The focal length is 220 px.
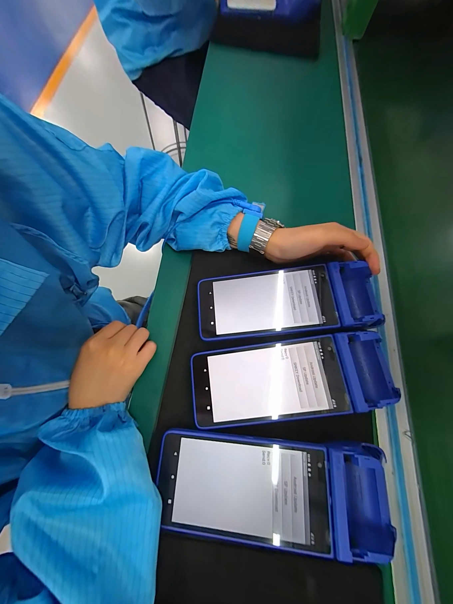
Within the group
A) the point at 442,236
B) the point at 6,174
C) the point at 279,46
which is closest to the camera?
the point at 6,174

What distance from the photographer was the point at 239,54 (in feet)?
1.77

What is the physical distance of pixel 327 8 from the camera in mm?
500

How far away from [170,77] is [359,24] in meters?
0.55

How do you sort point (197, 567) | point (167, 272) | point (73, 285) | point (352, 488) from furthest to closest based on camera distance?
1. point (167, 272)
2. point (73, 285)
3. point (352, 488)
4. point (197, 567)

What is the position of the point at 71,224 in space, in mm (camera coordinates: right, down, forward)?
(-153, -76, 217)

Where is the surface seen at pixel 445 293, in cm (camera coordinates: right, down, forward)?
(125.0, -4.7, 125.3)

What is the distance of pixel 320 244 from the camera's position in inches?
9.55

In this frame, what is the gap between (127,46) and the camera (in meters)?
0.70

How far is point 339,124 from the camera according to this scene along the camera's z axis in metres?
0.58

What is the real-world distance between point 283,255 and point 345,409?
181 millimetres

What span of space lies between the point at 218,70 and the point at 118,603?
38.85 inches

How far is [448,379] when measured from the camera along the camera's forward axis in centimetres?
76.3

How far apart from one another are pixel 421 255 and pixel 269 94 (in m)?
1.34

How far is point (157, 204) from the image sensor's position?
10.97 inches

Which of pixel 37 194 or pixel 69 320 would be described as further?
pixel 69 320

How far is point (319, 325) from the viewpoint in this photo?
0.824 feet

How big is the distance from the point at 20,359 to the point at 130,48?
0.99 meters

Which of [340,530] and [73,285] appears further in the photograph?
[73,285]

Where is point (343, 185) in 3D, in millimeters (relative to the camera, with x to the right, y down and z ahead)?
(397, -395, 748)

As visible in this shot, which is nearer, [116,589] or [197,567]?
[116,589]

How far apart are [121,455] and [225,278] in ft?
0.68

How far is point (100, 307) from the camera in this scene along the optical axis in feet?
1.34
